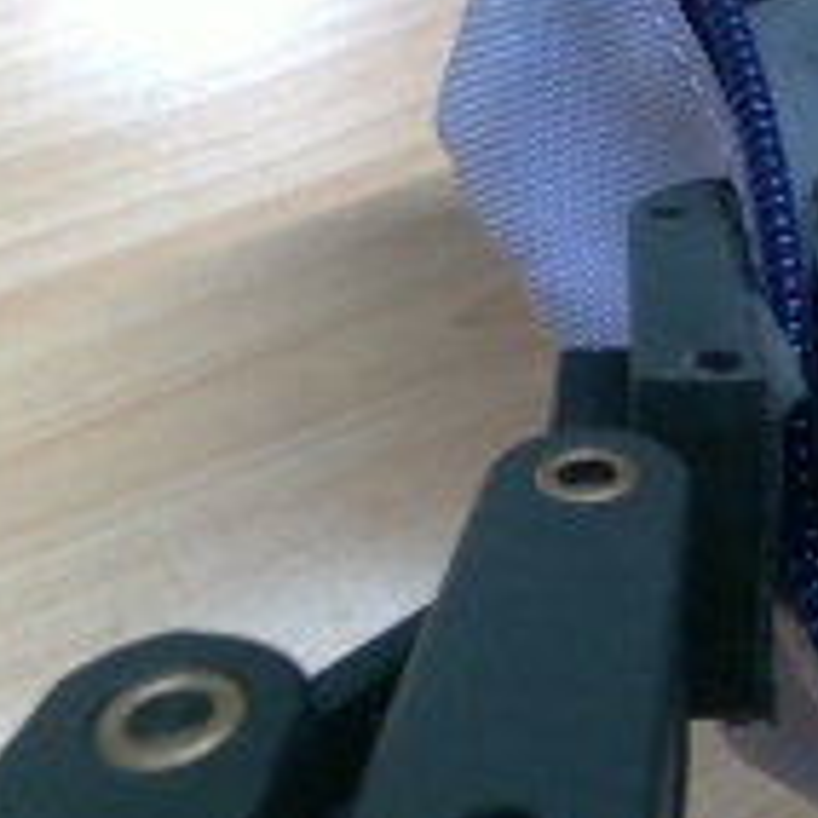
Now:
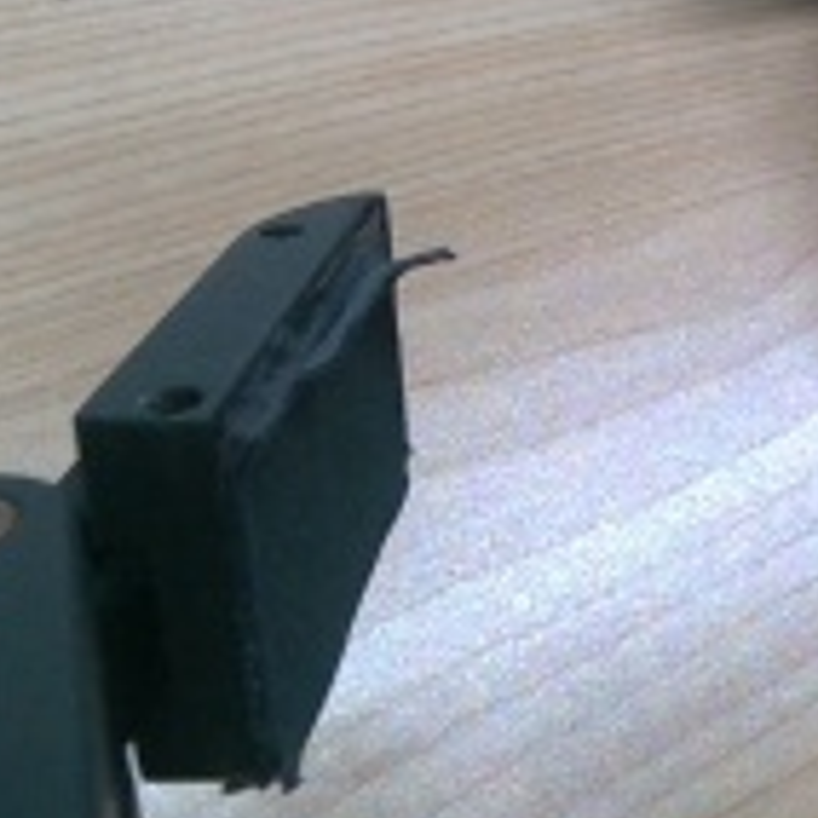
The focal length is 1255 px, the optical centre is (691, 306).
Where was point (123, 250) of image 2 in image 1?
out of view
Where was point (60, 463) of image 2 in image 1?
out of view
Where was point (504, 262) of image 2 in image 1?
out of view
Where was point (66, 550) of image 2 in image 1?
on the gripper
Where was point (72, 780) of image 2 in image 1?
on the gripper
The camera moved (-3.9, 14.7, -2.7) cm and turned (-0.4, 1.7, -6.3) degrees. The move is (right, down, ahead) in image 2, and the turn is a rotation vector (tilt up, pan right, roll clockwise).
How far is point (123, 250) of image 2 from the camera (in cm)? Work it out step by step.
In image 1: out of view, so can't triangulate
Depth by eye ≈ 16.6 cm
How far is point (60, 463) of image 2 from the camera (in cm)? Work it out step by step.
In image 1: out of view, so can't triangulate
Depth by eye ≈ 14.8 cm
